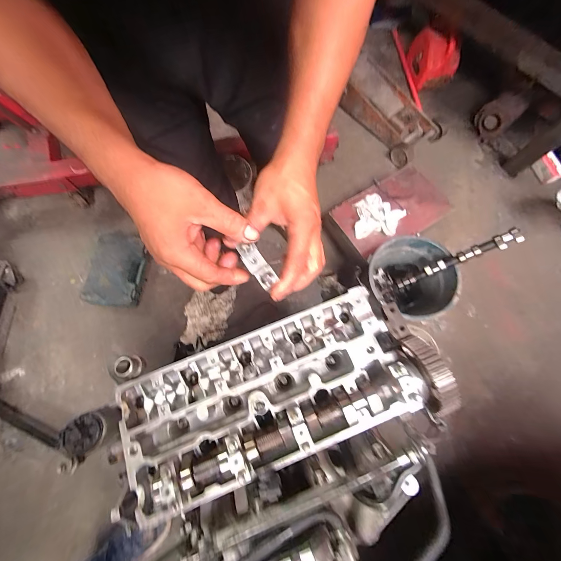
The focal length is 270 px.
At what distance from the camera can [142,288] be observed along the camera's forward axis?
1.020 meters

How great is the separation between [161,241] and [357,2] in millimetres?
289

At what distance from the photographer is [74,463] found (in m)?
0.789

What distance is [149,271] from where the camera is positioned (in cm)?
103.6

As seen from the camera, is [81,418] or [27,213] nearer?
[81,418]

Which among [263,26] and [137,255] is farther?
[137,255]

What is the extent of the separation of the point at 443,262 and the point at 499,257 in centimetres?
44.1

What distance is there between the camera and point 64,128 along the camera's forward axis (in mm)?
220

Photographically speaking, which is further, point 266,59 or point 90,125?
point 266,59

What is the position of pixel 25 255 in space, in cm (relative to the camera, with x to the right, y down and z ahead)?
(-102.9, -10.0, 106.2)

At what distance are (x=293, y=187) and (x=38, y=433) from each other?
1.113 m

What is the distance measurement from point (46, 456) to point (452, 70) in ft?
6.945

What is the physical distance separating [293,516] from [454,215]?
1198 mm

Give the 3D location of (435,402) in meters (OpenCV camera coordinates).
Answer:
(0.236, 0.185, 0.416)

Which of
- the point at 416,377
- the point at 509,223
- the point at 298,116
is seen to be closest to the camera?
the point at 298,116

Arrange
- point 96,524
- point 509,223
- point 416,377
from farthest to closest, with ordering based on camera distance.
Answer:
point 509,223
point 96,524
point 416,377

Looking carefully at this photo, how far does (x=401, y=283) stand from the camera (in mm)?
885

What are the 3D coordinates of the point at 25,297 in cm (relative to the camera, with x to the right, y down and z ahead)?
(-95.5, 6.2, 98.8)

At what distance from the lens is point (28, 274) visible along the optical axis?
1024 millimetres

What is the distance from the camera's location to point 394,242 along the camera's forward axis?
838 mm

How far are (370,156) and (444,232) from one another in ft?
1.517

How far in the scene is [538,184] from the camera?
3.863 feet

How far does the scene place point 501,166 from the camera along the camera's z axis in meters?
1.225
